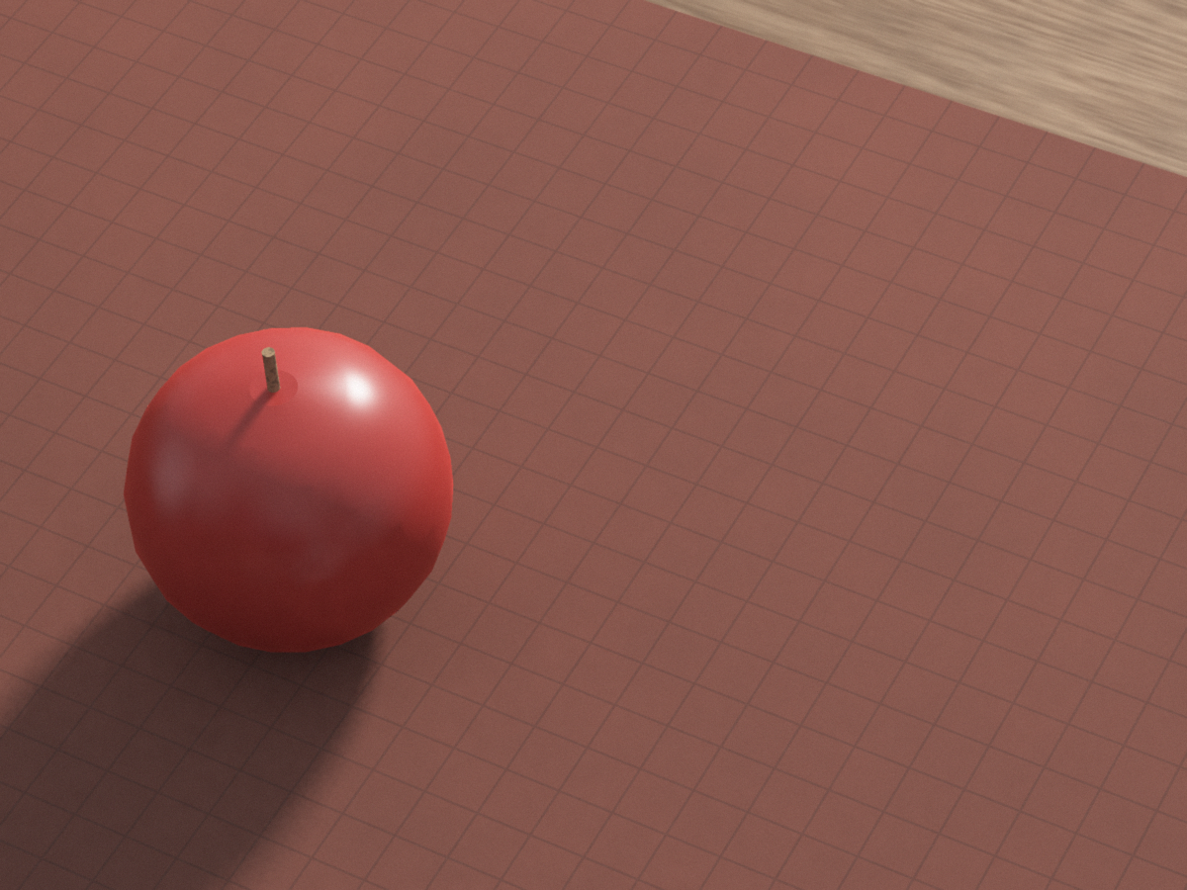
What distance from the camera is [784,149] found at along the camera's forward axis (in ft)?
2.805

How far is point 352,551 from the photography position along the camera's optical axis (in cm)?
72.7

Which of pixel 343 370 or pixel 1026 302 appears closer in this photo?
pixel 343 370

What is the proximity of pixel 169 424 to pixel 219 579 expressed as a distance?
32mm

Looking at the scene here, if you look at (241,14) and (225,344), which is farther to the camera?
(241,14)

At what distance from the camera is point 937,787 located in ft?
2.415

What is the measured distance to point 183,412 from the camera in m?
0.734

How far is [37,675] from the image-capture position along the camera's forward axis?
2.505ft

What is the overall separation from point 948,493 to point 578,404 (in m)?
0.082

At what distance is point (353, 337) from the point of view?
822 millimetres

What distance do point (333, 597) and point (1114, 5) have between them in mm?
1397

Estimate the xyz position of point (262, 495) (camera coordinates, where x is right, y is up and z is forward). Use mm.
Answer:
(-63, -10, 722)

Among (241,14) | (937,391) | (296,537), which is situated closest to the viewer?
(296,537)

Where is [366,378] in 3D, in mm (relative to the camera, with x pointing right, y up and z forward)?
(-44, 13, 738)

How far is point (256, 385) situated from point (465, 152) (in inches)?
5.60

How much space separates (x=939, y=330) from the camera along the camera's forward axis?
0.816 metres

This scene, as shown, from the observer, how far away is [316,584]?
0.728 m

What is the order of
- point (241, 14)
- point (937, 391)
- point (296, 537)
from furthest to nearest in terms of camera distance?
point (241, 14) → point (937, 391) → point (296, 537)

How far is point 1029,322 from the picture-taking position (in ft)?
2.679

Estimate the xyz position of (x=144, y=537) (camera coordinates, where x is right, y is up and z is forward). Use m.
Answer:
(-0.087, -0.018, 0.738)

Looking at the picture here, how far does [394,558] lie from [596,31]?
195mm

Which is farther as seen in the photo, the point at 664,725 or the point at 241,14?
the point at 241,14

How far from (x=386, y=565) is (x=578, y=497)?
0.068 metres
